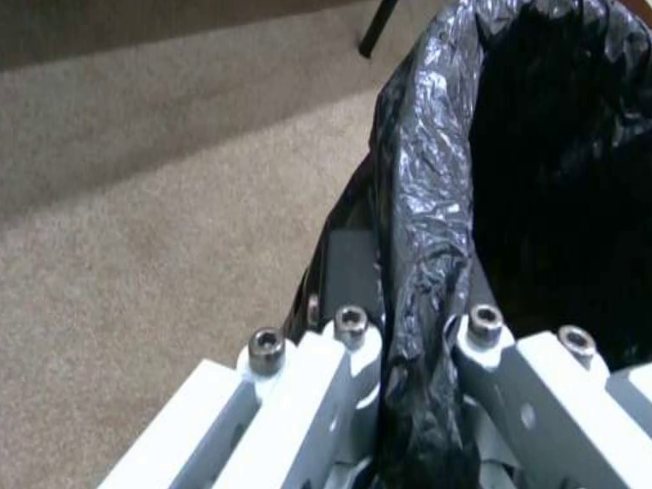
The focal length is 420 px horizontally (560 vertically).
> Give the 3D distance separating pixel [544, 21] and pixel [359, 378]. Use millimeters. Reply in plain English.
distance from pixel [544, 21] to pixel [359, 378] is roughly 131 millimeters
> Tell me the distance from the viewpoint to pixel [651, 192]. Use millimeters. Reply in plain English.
The distance from the camera to pixel [651, 192] is 204 millimeters.
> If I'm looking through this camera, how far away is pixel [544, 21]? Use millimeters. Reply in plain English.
The distance between the camera and pixel [544, 21] comes out to 153 millimeters.
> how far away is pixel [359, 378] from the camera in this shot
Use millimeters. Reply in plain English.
The z-distance from the camera to pixel [359, 378] is 91 millimeters.
